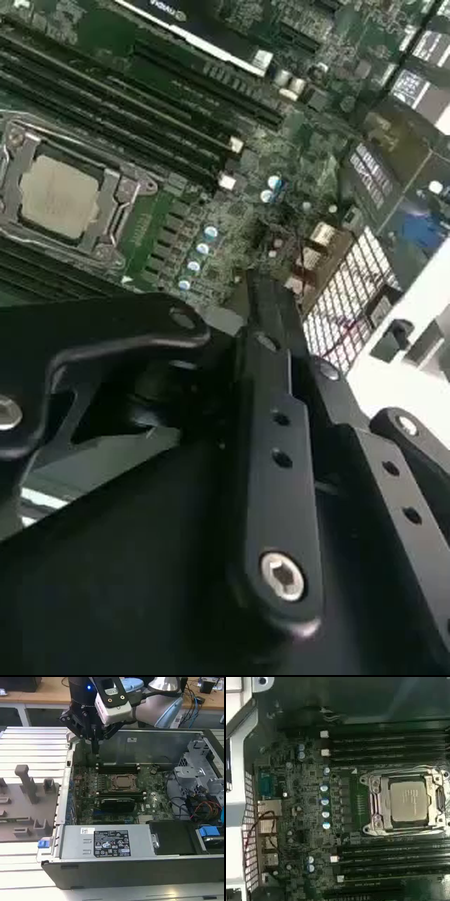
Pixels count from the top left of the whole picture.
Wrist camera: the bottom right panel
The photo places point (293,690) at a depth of two hundred fifty-seven millimetres.
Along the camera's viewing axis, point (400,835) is three hundred fifty-five millimetres out.
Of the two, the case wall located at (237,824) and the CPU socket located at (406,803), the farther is the CPU socket.
